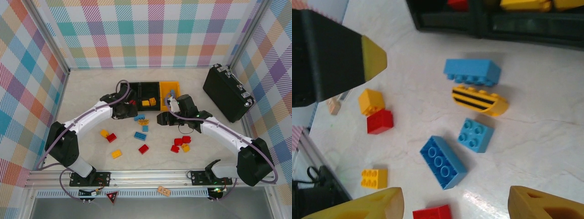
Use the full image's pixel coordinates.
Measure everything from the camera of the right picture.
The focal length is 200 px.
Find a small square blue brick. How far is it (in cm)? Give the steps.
Position in the image: (475, 134)
Edges: (460, 130), (488, 142)
Apparent span = sqrt((488 - 460)^2 + (142 - 130)^2) = 30 px
Actual span ≈ 3.6 cm
Distance from the camera = focal length * actual span / apparent span = 200 * 3.6 / 30 = 24.0 cm
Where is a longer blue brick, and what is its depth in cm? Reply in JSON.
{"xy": [443, 162], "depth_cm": 24.8}
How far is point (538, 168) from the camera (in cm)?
20.1
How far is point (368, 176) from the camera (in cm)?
34.1
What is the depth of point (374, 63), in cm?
16.4
